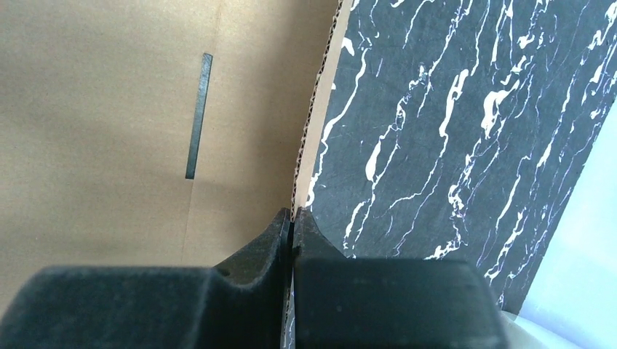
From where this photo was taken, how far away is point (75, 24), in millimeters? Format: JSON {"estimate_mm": 117}
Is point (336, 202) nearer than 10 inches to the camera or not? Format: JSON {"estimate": true}
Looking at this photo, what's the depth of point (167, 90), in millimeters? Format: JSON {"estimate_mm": 139}
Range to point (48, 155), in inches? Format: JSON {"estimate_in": 4.9}
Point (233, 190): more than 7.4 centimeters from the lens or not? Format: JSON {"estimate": true}
